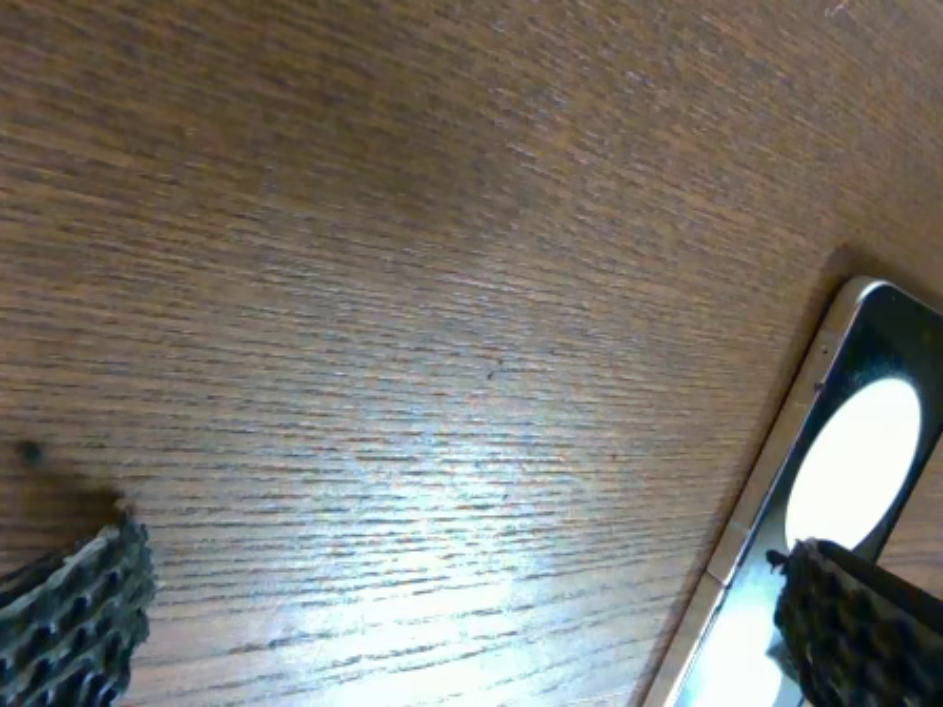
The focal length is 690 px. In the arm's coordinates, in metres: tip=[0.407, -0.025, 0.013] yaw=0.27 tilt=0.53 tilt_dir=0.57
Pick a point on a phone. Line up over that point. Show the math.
Phone: pixel (891, 358)
Spot straight below the gripper: (398, 486)
Offset right in the picture ≈ 0.130 m
Offset up in the picture ≈ 0.004 m
Picture right, in the arm's axes = (cos(yaw), sin(yaw)) = (cos(0.27), sin(0.27)) = (0.964, 0.267)
Picture up, in the arm's axes = (-sin(yaw), cos(yaw)) = (-0.267, 0.964)
Move = offset right × picture right + offset up × picture up = 0.130 × (0.964, 0.267) + 0.004 × (-0.267, 0.964) = (0.124, 0.039) m
New position = tip + move = (0.407, -0.025) + (0.124, 0.039) = (0.531, 0.014) m
Distance to move = √(0.124² + 0.039²) = 0.130 m
Lined up already (within 0.02 m)? 0.130 ≥ 0.02, so no
